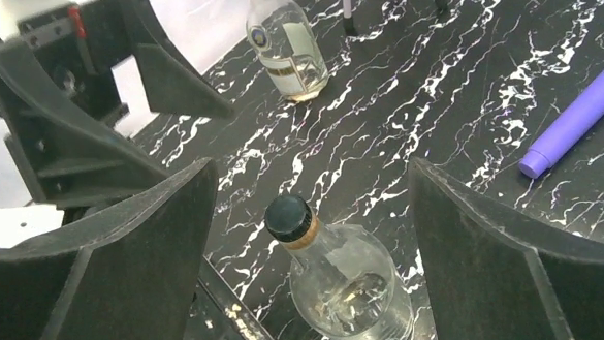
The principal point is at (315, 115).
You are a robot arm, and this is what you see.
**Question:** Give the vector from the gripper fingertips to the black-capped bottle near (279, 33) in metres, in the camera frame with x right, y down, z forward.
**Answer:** (-0.048, -0.132, 0.405)

